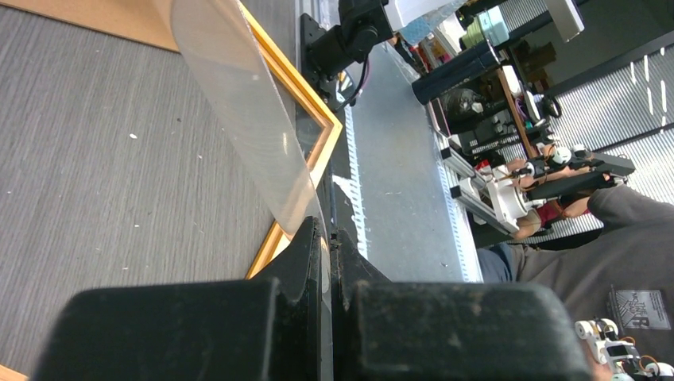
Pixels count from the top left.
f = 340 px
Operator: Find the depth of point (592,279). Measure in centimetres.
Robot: approx. 91 cm
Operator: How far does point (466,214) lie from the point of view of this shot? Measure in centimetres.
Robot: approx. 89 cm
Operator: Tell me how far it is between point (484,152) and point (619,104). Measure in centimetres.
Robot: approx. 139 cm
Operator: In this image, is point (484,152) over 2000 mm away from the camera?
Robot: yes
